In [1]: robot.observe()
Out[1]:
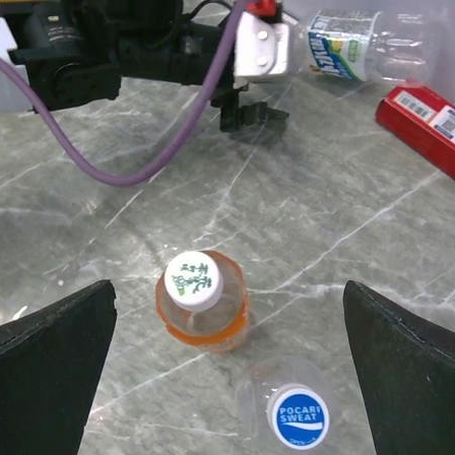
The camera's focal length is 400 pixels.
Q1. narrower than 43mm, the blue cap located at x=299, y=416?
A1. Yes.

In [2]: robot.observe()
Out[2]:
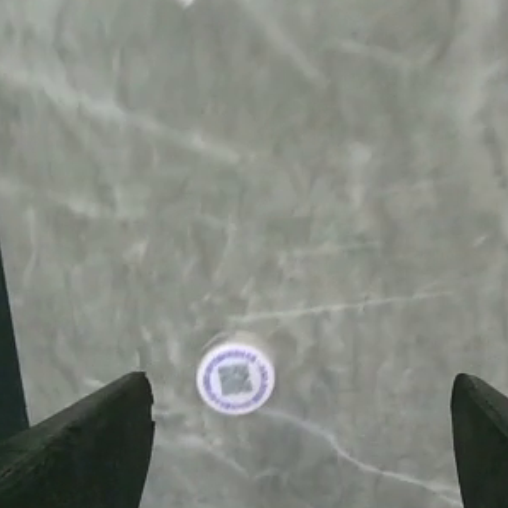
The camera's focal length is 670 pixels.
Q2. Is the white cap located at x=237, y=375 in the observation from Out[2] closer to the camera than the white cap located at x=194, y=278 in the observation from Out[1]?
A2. No.

